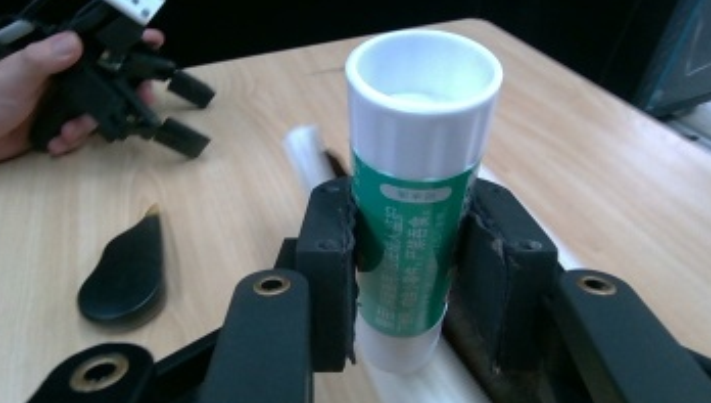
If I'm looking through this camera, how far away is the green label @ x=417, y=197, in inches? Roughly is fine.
3in
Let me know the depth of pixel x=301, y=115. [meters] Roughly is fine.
0.44m
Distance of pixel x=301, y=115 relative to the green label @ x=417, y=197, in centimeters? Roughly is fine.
37cm
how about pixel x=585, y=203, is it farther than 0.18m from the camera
yes
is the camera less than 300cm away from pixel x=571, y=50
yes
